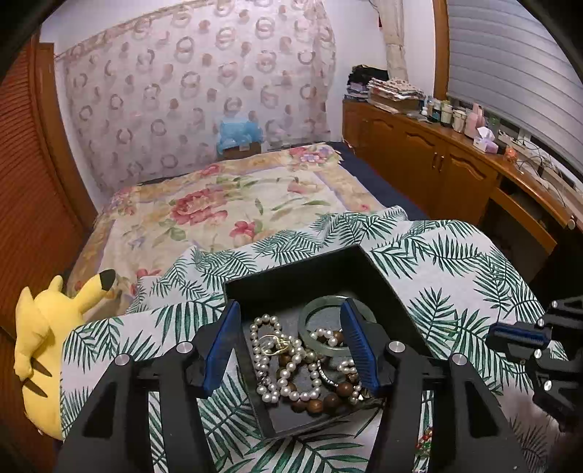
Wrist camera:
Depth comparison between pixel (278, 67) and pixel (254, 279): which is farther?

pixel (278, 67)

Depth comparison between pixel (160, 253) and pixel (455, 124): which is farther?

pixel (455, 124)

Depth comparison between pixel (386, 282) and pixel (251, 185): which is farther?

pixel (251, 185)

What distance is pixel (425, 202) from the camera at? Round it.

1.26 metres

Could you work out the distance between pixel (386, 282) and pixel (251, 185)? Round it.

0.91 metres

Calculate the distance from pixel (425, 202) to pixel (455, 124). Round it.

0.62 metres

